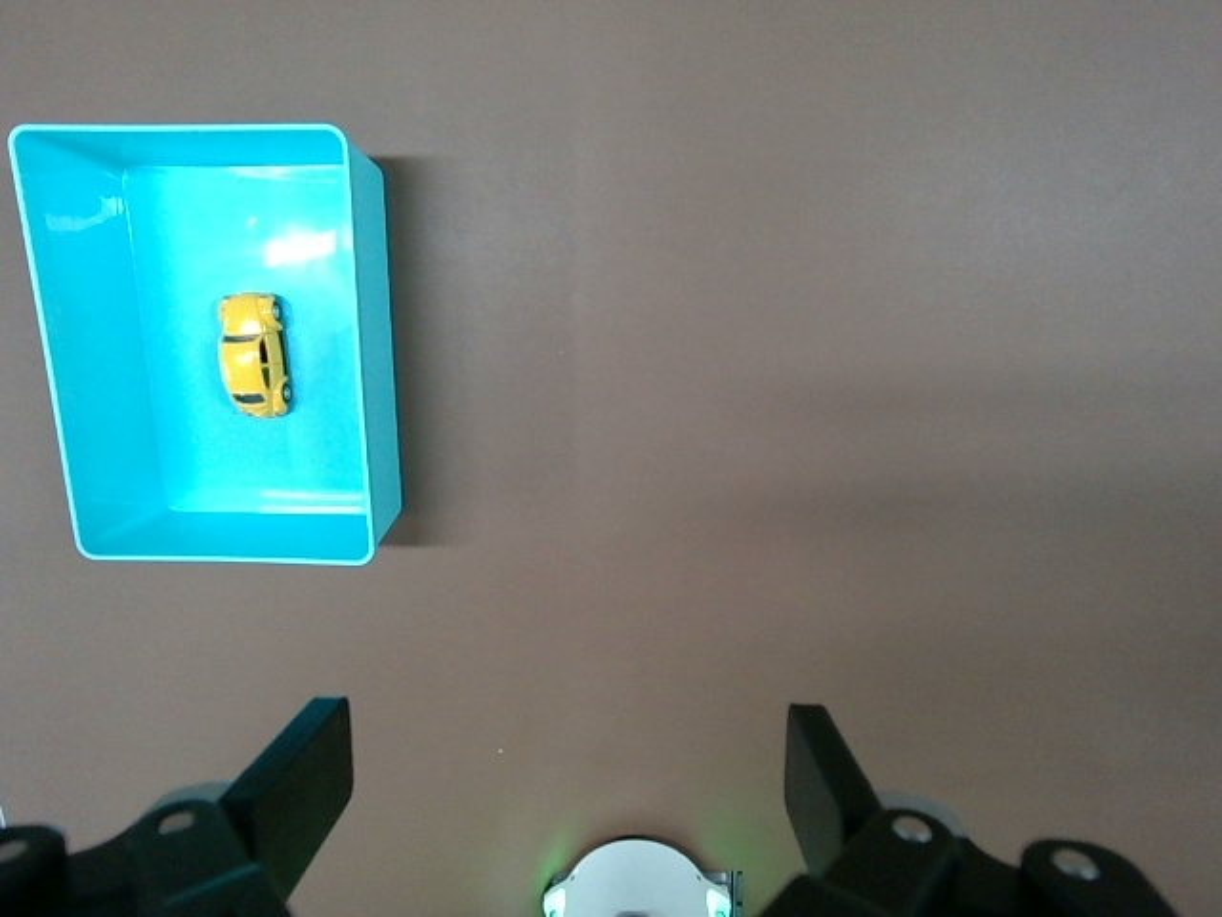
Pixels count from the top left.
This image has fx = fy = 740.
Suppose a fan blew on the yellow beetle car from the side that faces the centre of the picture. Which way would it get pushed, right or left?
left
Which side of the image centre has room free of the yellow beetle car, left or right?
right
